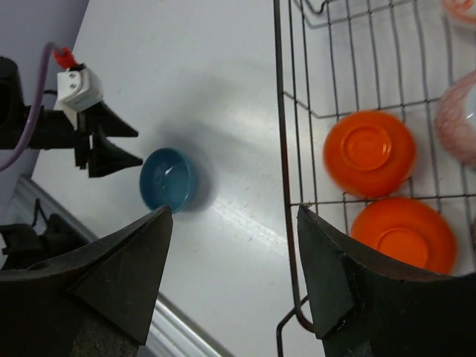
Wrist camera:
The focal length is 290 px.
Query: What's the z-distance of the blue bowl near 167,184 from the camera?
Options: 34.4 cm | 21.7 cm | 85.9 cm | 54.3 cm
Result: 54.3 cm
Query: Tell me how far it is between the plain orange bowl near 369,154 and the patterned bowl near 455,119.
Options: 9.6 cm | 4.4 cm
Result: 9.6 cm
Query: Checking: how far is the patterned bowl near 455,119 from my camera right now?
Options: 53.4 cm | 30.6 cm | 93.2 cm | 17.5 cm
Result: 30.6 cm
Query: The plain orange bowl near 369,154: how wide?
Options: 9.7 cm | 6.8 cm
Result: 9.7 cm
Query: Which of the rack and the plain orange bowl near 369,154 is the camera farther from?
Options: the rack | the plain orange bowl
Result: the rack
